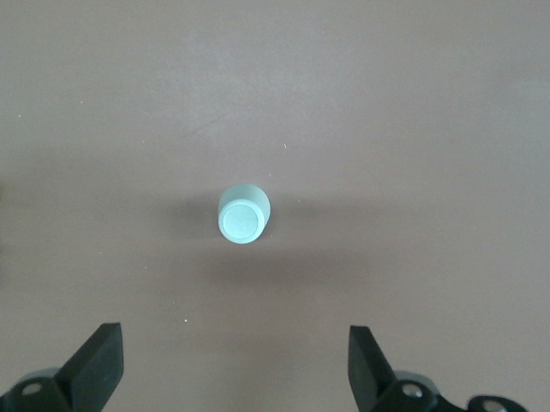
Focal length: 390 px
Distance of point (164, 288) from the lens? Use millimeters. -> 565 mm
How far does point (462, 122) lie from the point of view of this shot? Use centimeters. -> 53.8 cm
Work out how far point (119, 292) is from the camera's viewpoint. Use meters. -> 0.564 m
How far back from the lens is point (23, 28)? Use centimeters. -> 49.4 cm
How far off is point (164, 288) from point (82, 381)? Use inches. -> 18.3 in
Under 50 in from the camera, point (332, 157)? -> yes
